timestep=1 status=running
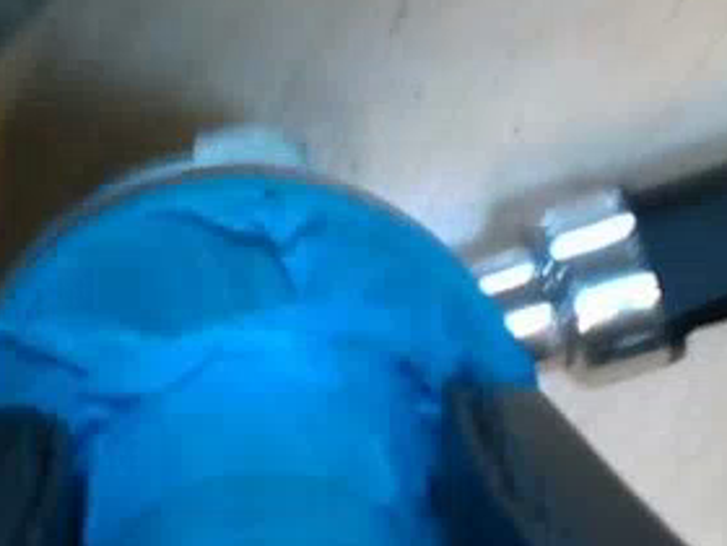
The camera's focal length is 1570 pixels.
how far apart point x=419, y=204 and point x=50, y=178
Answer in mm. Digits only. 52
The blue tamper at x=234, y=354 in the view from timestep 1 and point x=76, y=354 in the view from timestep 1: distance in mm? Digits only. 12
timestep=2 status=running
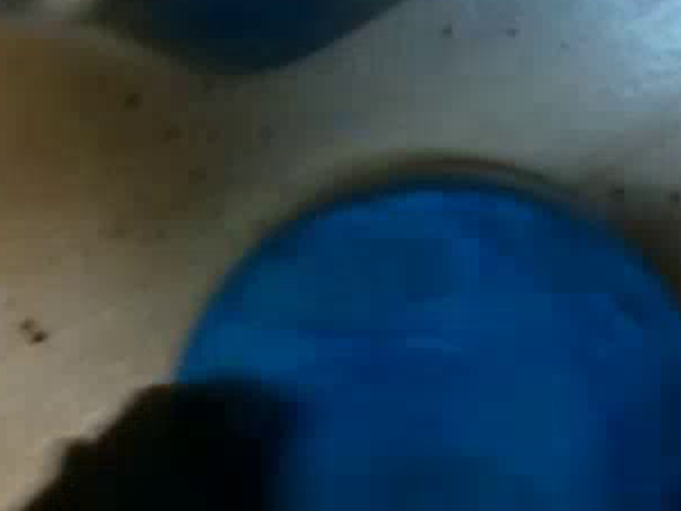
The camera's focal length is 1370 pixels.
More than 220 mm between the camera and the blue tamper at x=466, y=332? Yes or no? no
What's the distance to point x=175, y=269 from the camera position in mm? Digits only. 130
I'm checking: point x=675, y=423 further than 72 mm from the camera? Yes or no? yes
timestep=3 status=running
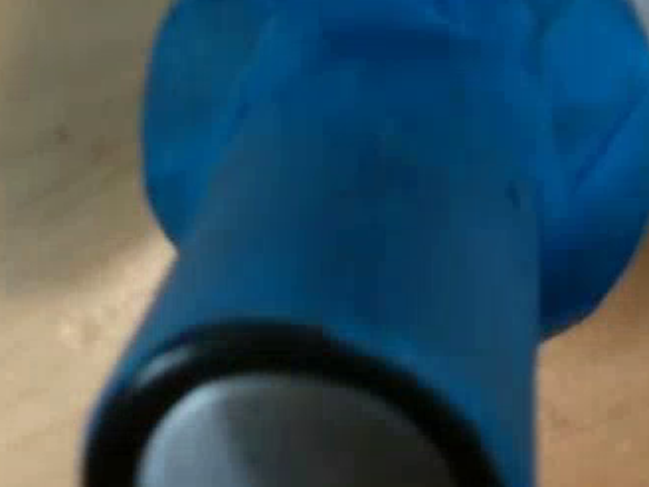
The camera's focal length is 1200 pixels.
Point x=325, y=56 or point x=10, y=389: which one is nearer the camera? point x=325, y=56
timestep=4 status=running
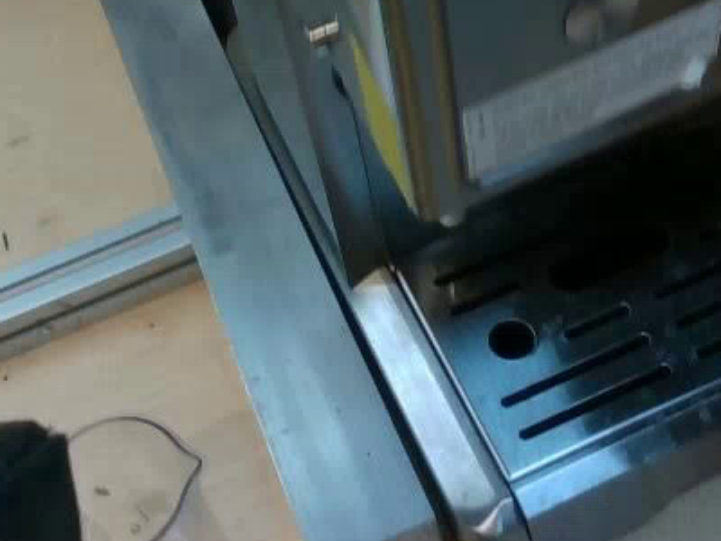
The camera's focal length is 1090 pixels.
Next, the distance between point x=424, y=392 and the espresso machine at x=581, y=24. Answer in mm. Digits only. 228
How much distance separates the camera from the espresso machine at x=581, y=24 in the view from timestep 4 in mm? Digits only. 238
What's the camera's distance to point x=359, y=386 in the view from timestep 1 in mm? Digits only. 114
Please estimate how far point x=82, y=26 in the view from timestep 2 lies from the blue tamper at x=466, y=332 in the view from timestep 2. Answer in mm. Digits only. 46
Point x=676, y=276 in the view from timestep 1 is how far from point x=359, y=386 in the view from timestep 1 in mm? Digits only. 100
